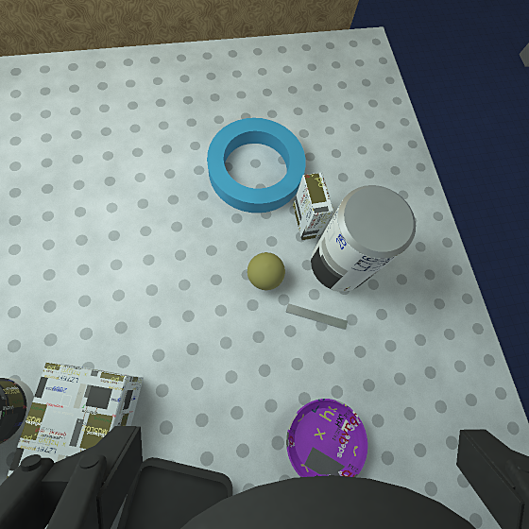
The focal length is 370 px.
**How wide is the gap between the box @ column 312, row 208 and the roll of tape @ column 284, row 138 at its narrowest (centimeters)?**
0.7

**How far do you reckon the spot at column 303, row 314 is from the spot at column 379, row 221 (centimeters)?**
13.7

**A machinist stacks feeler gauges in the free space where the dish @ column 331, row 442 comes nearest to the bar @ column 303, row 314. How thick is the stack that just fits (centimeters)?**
7.3

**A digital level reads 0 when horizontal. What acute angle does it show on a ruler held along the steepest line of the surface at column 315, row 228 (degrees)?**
90

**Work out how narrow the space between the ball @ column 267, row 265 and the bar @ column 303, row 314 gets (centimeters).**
2.2

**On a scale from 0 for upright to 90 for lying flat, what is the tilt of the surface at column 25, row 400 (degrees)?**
1

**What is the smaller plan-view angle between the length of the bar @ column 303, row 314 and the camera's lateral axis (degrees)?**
16

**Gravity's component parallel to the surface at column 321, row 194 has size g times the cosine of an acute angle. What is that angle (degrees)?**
90

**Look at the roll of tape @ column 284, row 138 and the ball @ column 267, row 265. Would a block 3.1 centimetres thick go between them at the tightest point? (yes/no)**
Yes.

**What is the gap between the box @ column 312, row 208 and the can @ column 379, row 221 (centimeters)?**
0.5

